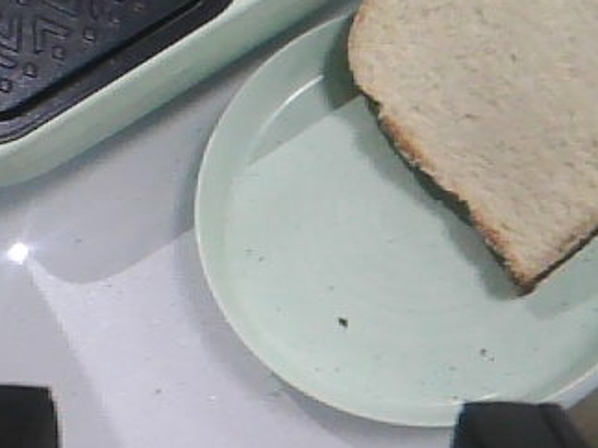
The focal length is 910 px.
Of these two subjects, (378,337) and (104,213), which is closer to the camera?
(378,337)

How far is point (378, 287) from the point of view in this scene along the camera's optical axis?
36.5 cm

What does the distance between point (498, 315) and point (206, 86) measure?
0.547ft

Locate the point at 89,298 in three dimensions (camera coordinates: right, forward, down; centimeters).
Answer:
(-8.8, 37.9, 3.2)

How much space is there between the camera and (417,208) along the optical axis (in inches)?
14.93

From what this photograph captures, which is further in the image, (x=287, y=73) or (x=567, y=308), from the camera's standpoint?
(x=287, y=73)

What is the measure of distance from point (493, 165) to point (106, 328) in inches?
6.68

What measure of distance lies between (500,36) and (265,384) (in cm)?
16.8

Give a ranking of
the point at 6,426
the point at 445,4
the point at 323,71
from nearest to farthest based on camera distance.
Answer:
1. the point at 6,426
2. the point at 445,4
3. the point at 323,71

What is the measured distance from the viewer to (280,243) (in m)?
0.376

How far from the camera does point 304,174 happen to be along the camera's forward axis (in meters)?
0.388

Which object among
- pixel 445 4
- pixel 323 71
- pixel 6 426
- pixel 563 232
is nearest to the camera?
pixel 6 426

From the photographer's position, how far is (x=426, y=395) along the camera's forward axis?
1.133 ft

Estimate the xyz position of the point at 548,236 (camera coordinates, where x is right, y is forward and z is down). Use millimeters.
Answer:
(94, 347, 5)

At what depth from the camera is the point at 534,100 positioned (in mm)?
362

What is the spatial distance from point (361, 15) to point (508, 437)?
298 millimetres

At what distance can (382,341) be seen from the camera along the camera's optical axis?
356mm

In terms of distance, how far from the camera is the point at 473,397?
0.345 m

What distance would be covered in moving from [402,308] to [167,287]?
0.321 ft

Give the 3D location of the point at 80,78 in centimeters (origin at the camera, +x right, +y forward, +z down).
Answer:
(-8.5, 35.2, -5.6)

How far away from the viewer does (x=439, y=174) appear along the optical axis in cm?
36.4

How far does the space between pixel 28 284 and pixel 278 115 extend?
0.130m

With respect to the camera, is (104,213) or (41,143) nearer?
(41,143)
